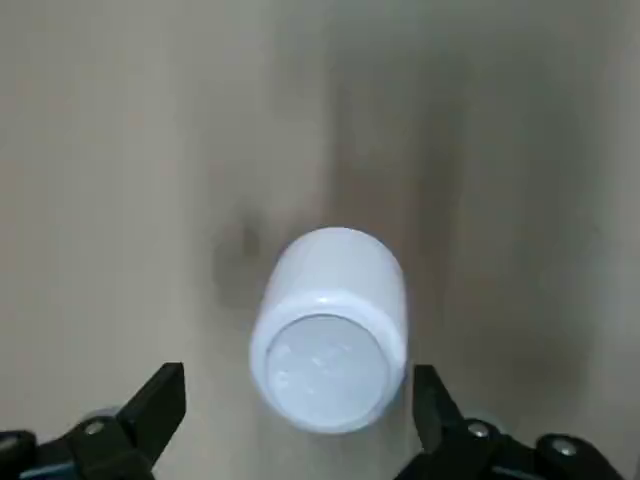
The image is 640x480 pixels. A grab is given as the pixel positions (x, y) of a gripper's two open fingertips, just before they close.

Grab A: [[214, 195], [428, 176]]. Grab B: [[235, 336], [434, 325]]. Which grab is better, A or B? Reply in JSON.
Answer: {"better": "B", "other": "misses"}

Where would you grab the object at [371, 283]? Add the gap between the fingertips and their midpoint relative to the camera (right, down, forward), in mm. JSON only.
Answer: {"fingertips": [[237, 316], [427, 328]], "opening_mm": 79, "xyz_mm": [4, 32, 161]}

